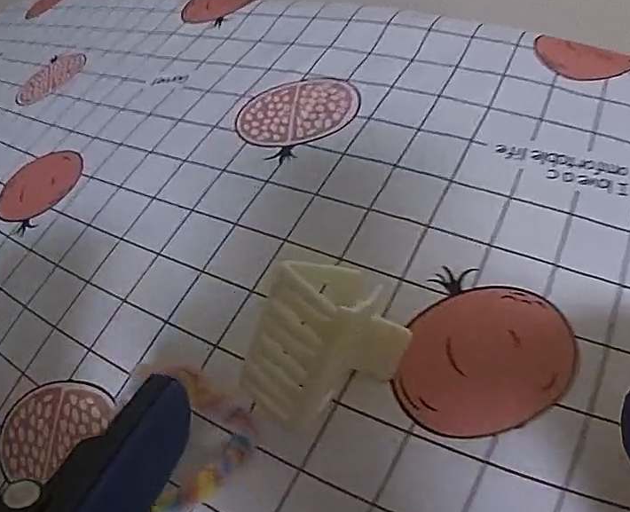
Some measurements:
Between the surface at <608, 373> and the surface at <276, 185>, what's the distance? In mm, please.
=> Roughly 179 millimeters
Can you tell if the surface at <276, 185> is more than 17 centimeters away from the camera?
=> Yes
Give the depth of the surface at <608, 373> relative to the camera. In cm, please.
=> Roughly 17.8 centimeters
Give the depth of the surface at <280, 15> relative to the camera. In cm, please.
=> Roughly 38.0 centimeters
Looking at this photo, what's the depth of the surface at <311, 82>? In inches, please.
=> Roughly 12.7 inches
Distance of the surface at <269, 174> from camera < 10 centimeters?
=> No
